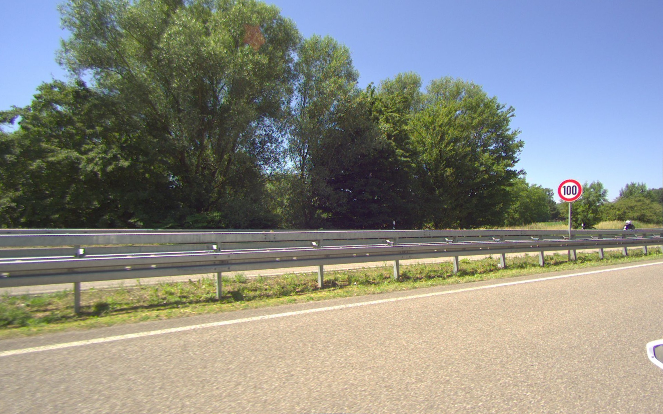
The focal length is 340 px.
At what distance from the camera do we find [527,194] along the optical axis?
3071 inches

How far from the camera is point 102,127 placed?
719 inches

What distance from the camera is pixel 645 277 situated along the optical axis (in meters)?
7.92

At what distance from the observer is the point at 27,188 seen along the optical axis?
19016mm

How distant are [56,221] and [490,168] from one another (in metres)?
32.9

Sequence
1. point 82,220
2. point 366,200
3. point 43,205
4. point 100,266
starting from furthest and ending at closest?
point 366,200 → point 82,220 → point 43,205 → point 100,266

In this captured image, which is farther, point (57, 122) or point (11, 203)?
point (57, 122)

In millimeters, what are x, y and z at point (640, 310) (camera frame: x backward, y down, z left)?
(-5280, 1508, -4757)

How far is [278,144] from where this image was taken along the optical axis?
25843 millimetres

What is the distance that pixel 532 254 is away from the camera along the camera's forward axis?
11.9m

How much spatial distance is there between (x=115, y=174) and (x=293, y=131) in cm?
1143

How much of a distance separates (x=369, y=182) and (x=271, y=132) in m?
10.5

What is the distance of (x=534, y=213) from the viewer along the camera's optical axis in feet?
260

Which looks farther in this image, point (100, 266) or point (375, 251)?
point (375, 251)

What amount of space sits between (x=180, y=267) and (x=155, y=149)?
1717 centimetres

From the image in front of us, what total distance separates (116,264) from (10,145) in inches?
686

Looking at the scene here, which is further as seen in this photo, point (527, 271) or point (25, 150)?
point (25, 150)

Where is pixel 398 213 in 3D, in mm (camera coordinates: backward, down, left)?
(-28279, 279, -5334)

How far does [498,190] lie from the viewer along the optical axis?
32948 millimetres

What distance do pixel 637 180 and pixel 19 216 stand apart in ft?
282

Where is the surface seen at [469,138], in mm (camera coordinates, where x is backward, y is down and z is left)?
(-32378, -6481, -12875)

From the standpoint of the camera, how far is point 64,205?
695 inches

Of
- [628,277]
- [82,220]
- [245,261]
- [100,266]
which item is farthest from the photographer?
[82,220]
